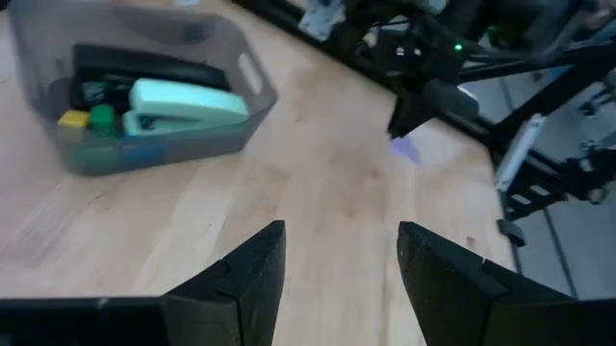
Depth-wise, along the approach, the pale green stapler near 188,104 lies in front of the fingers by 0.204 m.
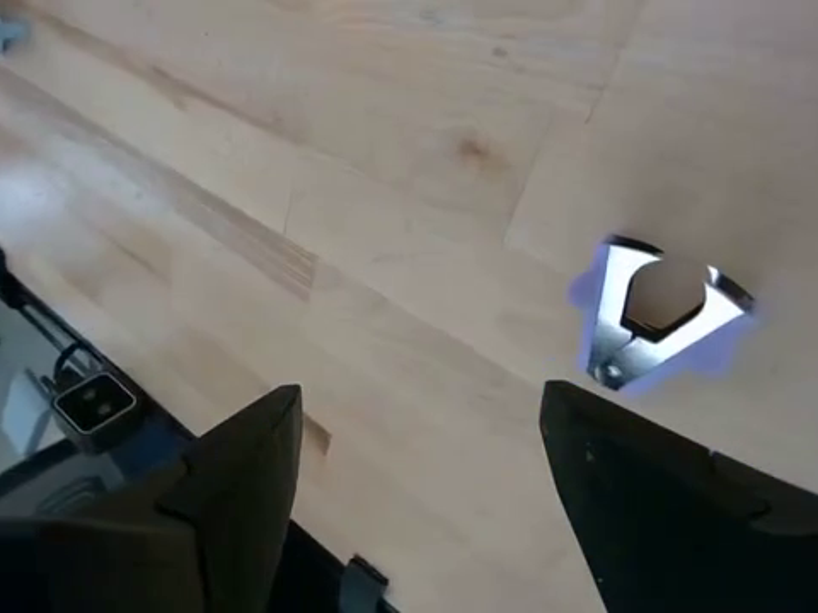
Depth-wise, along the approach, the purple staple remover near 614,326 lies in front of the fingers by 0.058 m.
